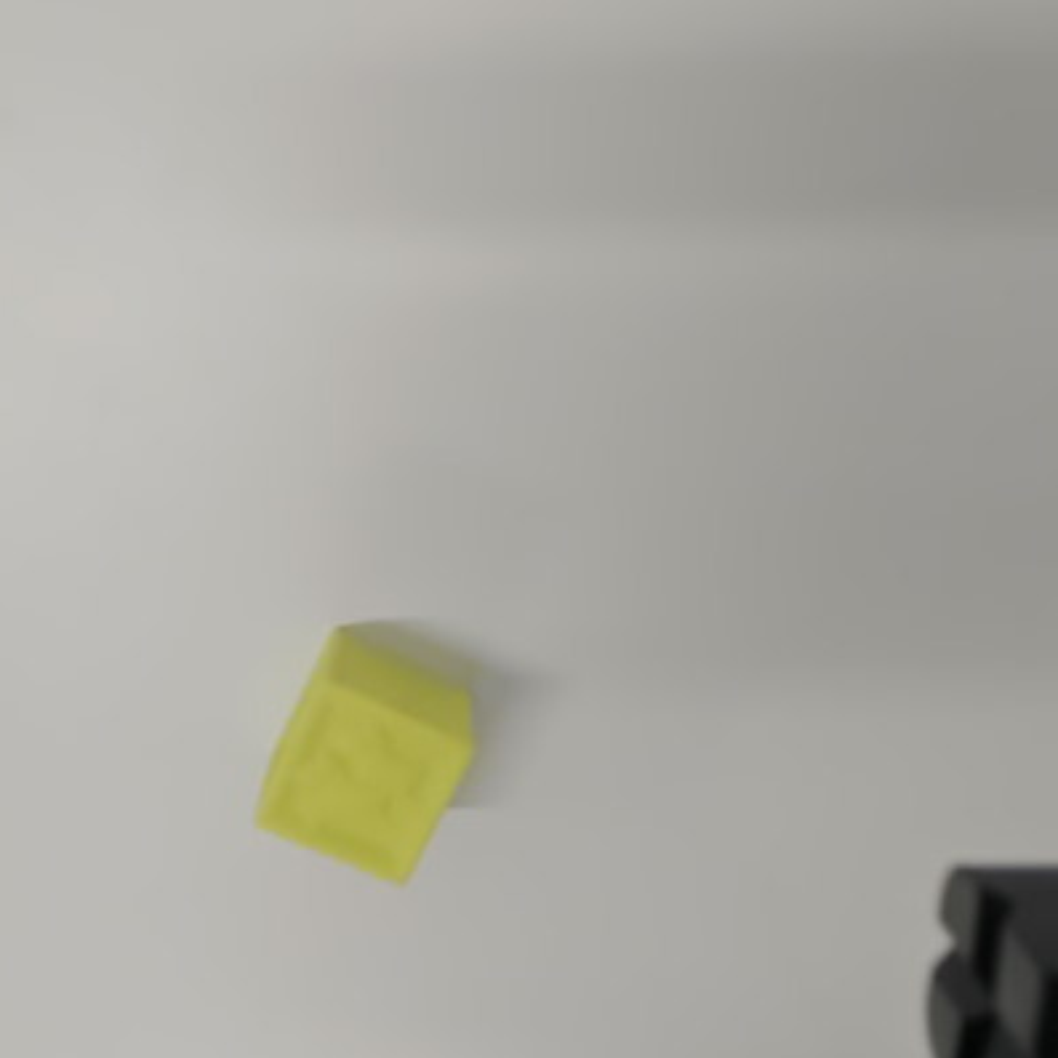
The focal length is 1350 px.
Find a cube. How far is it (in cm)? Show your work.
Position in the image: (369, 758)
Endpoints: (326, 852), (417, 662)
Apparent size = √((417 − 326)² + (852 − 662)²) = 211 px
Physical size ≈ 7.1 cm
Distance from the camera = focal length × physical size ÷ apparent size = 1350 × 7.1 ÷ 211 = 45.4 cm
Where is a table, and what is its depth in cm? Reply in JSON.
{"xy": [78, 289], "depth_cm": 44.1}
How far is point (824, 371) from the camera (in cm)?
44.6
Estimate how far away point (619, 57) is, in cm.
42.3
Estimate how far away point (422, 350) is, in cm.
44.5
